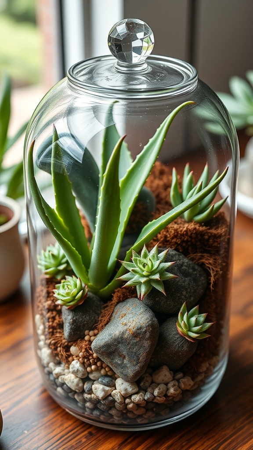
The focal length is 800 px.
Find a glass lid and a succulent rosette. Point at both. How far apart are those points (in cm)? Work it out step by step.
Glass lid: pixel (133, 66), depth ≈ 61.1 cm
Succulent rosette: pixel (147, 270), depth ≈ 57.6 cm
Difference in the image plane ≈ 15.5 cm
Depth difference = 61.1 - 57.6 = 3.5 cm
Straight-line distance = sqrt(difference in the image plane^2 + depth difference^2) = sqrt(15.5^2 + 3.5^2) = 15.9 cm
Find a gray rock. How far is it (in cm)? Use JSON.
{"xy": [128, 339], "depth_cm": 57.9}
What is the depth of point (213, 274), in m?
0.622
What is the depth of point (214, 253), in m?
0.633
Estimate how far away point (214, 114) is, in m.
0.633
